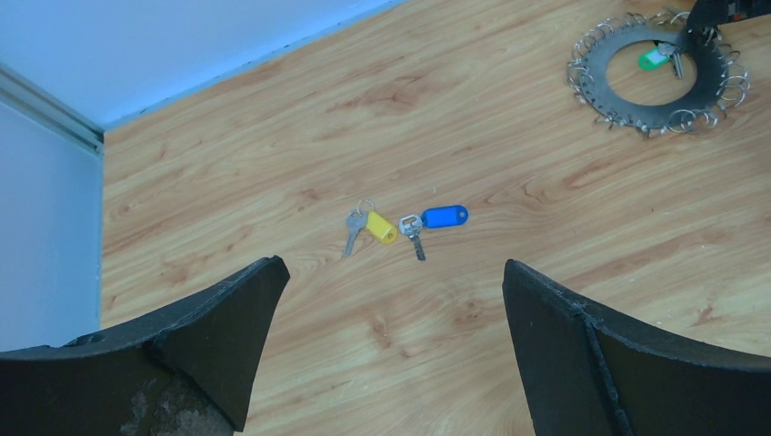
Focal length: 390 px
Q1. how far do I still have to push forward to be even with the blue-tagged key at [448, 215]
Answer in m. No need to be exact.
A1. about 0.18 m

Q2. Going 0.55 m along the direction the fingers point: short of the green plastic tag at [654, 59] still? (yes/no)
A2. no

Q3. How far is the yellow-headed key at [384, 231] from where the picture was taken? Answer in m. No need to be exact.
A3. about 0.42 m

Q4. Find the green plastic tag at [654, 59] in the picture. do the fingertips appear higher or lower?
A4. lower

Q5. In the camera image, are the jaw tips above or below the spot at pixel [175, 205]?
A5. below

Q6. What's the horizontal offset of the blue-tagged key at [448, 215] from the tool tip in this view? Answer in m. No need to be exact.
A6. right: 0.06 m

